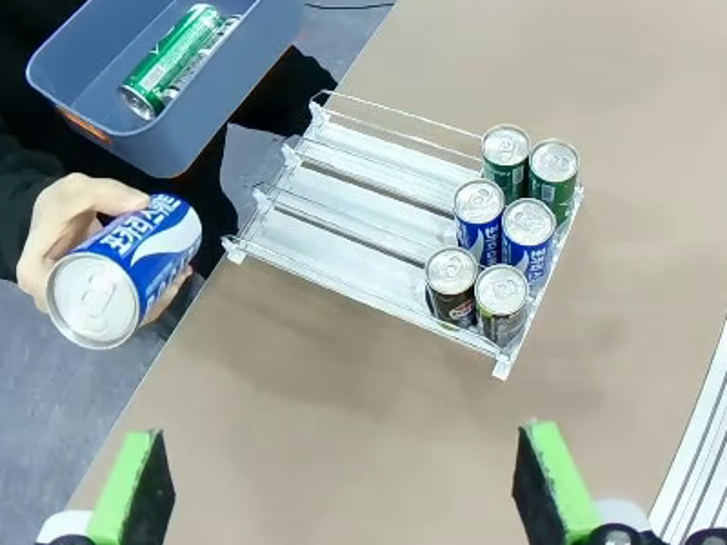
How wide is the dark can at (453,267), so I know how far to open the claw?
44 millimetres.
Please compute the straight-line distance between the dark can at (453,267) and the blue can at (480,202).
71 millimetres.
